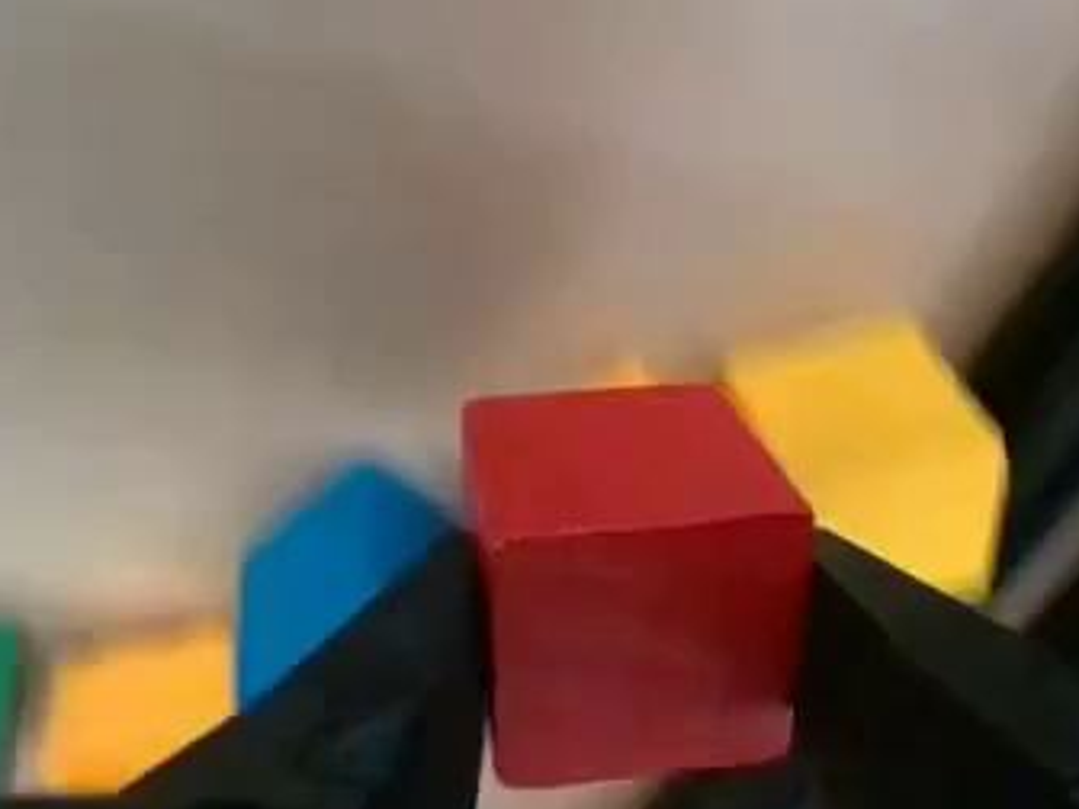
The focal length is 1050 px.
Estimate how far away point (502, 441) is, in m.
0.107
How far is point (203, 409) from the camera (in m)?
0.149
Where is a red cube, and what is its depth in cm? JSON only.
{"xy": [634, 579], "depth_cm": 9.3}
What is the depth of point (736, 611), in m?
0.095
